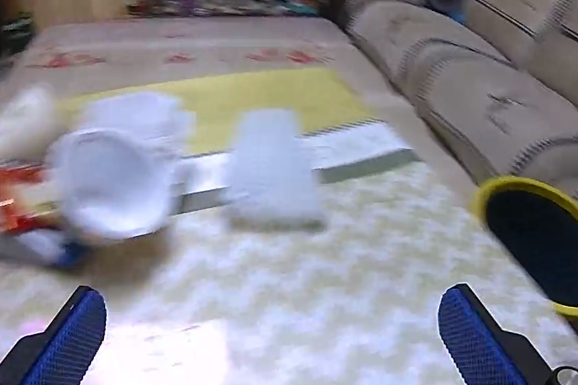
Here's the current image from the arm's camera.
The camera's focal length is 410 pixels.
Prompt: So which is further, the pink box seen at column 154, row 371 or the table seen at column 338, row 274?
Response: The table.

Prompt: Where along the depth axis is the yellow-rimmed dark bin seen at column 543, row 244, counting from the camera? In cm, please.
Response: 51.1 centimeters.

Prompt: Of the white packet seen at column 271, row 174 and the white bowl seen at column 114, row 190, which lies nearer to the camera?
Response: The white bowl.

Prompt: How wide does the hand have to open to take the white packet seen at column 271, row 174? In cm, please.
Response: 7.8 centimeters.

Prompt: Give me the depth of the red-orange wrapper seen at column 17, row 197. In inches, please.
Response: 11.0 inches.

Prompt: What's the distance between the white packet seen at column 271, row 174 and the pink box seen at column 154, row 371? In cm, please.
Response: 20.3 centimeters.

